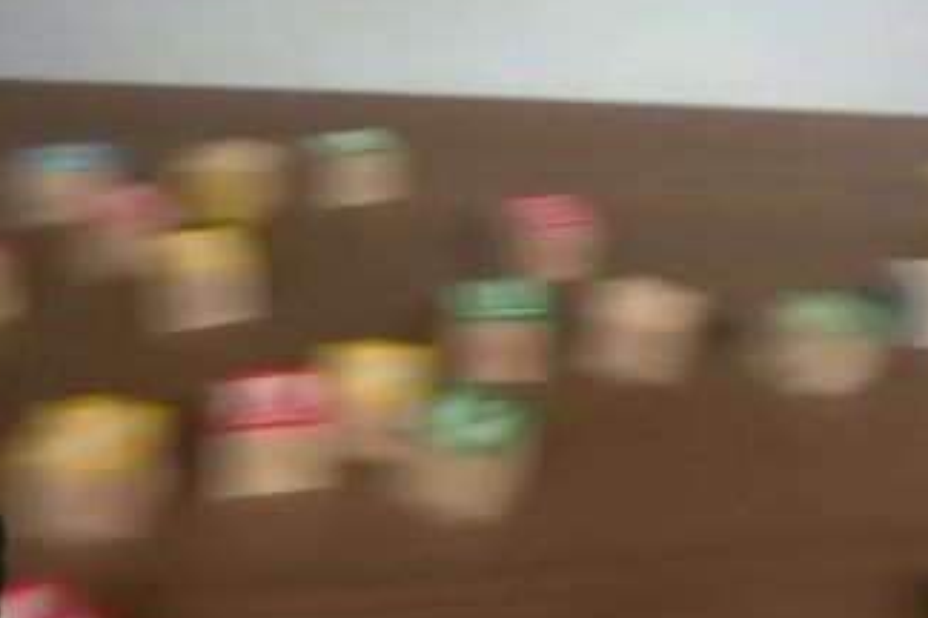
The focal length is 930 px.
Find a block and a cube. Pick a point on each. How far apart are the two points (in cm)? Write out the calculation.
Block: at (273, 433), depth ≈ 30.4 cm
Cube: at (84, 476), depth ≈ 27.9 cm
Gap in the image plane ≈ 5.3 cm
Depth gap = 30.4 − 27.9 = 2.5 cm
Total distance = √(gap in the image plane² + depth gap²) = √(5.3² + 2.5²) = 5.9 cm
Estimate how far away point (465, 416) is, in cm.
31.4
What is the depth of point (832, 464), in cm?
35.2
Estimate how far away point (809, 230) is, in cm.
50.8
